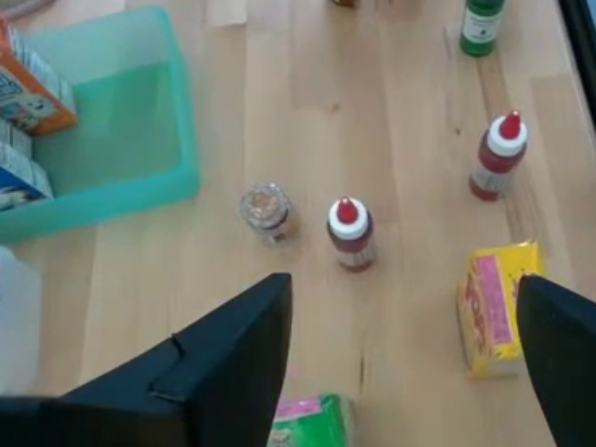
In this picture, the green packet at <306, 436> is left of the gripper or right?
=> left
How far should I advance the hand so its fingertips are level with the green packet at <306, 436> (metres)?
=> 0.136 metres
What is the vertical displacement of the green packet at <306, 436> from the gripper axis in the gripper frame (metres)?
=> 0.167 metres down
